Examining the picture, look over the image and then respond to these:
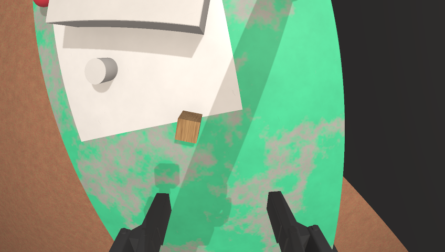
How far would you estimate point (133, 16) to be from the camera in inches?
8.63

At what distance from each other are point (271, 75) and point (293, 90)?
4.6cm

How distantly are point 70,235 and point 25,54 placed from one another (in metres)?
1.632

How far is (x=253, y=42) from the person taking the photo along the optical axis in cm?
31.5

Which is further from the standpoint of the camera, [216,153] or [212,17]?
[216,153]

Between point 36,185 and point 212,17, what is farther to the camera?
point 36,185

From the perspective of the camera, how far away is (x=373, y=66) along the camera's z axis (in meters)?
0.479

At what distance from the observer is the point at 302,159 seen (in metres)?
0.379

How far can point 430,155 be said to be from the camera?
0.315m

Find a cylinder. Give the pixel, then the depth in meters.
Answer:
(101, 70), 0.280 meters

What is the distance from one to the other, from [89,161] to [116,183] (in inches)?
2.76

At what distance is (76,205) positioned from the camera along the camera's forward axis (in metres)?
1.396

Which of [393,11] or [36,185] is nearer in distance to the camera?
[393,11]

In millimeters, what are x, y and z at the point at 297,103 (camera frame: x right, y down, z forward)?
(127, -37, 347)

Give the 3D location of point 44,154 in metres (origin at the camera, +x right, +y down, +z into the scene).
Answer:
(-1.363, 0.220, 1.254)

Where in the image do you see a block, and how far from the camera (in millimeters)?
(188,126), 305 millimeters

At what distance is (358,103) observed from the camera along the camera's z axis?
1.966 ft

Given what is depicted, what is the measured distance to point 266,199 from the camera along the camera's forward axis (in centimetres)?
40.5

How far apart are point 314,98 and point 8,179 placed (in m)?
2.535
